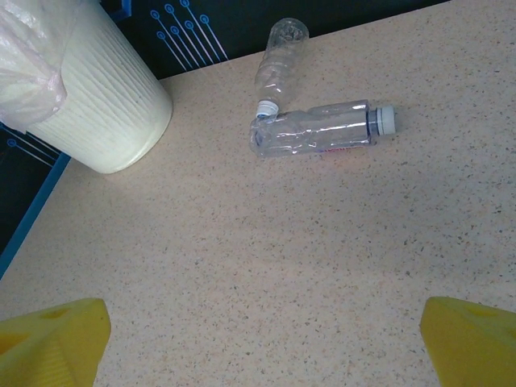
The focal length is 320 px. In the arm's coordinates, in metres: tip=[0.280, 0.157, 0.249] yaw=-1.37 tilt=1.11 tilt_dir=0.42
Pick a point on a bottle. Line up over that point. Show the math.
Bottle: at (275, 80)
Going straight down, the gripper lands at: (378, 378)
Gap right in the picture ≈ -0.057 m
Gap up in the picture ≈ 0.381 m
Picture right, in the arm's axes = (cos(yaw), sin(yaw)) = (cos(-1.37), sin(-1.37)) = (0.199, -0.980)
Picture up, in the arm's axes = (-sin(yaw), cos(yaw)) = (0.980, 0.199)
Move = gap right × picture right + gap up × picture up = -0.057 × (0.199, -0.980) + 0.381 × (0.980, 0.199) = (0.362, 0.132) m
Target = tip + move = (0.280, 0.157) + (0.362, 0.132) = (0.642, 0.289) m
Distance to move = √(0.362² + 0.132²) = 0.385 m
Lined up before the move (within 0.02 m)? 0.385 ≥ 0.02, so no
